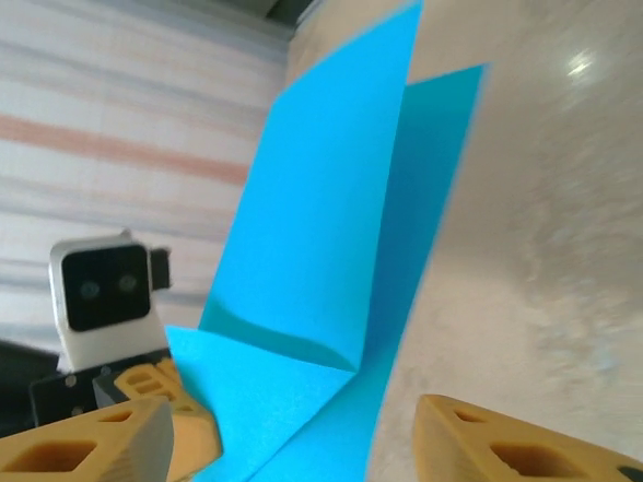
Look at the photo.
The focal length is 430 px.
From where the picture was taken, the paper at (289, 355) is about 5.1 inches away.
